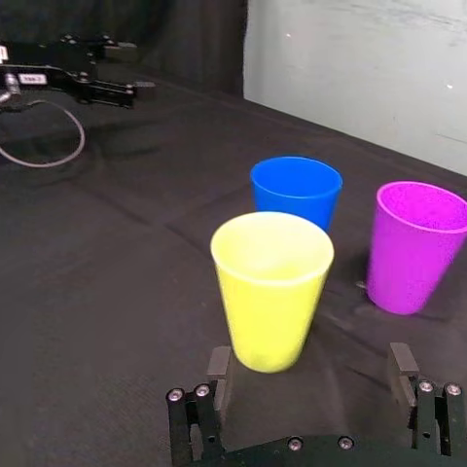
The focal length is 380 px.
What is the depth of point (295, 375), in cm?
23.4
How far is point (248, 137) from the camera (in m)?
0.539
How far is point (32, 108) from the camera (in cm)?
56.9
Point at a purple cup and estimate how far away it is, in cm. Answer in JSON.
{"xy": [402, 262], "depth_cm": 24.8}
